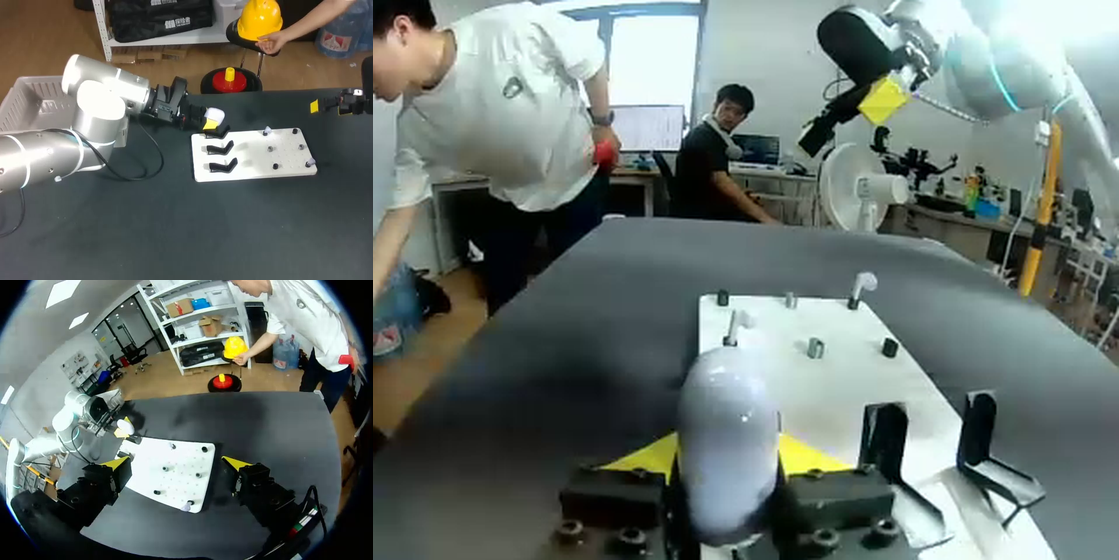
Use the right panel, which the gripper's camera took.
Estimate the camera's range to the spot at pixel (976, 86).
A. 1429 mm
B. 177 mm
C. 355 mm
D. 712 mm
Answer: C
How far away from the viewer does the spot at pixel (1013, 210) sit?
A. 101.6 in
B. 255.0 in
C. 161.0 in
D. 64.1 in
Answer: A
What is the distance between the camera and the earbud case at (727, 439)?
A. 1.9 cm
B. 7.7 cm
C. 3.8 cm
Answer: B
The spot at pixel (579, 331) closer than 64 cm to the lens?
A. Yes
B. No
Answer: A
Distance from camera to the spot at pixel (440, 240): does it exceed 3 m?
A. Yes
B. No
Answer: B
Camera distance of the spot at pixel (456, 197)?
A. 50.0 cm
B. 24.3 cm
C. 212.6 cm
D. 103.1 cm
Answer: C
